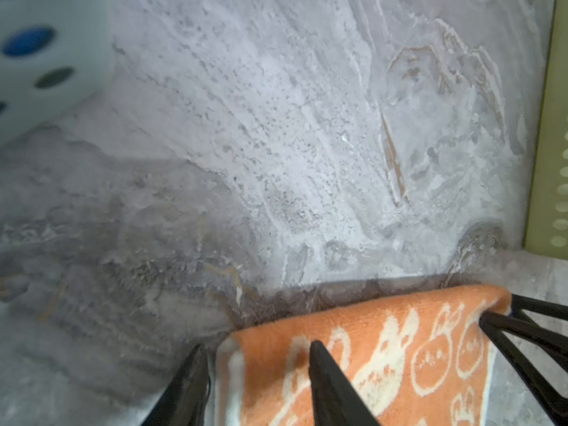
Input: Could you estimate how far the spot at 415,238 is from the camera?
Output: 168 mm
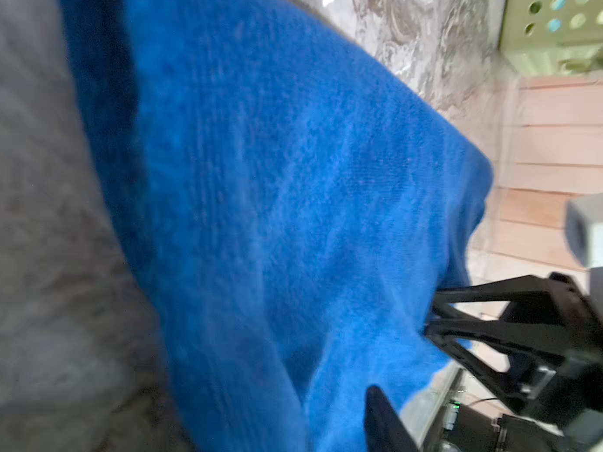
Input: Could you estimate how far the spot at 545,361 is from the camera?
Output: 164 mm
